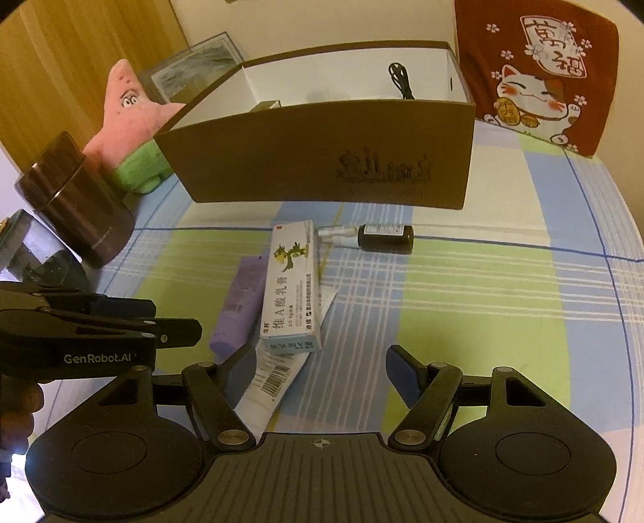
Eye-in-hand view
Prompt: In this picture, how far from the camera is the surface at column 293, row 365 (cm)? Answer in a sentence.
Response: The z-distance from the camera to the surface at column 293, row 365 is 21.3 cm.

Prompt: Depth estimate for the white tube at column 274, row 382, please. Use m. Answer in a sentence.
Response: The white tube at column 274, row 382 appears at a camera distance of 0.201 m.

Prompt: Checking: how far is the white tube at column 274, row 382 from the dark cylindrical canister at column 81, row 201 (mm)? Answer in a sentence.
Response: Going straight from the white tube at column 274, row 382 to the dark cylindrical canister at column 81, row 201 covers 343 mm.

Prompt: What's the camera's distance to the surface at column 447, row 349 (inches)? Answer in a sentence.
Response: The depth of the surface at column 447, row 349 is 8.1 in.

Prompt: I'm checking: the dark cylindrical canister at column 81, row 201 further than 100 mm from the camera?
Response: yes

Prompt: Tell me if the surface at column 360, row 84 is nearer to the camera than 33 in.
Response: yes

